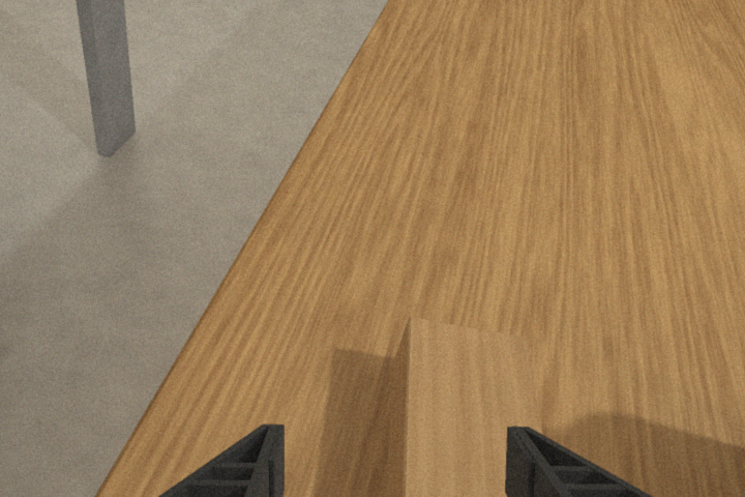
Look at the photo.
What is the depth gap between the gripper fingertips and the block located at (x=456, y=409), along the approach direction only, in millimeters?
Still 63 mm.
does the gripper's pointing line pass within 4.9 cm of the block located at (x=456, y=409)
Yes.
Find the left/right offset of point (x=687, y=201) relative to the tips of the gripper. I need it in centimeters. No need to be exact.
Maybe 18 cm right.
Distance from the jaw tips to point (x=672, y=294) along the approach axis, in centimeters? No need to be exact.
Roughly 17 cm.
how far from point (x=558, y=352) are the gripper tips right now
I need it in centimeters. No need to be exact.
My estimate: 15 cm.
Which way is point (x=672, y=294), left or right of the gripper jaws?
Right for point (x=672, y=294).
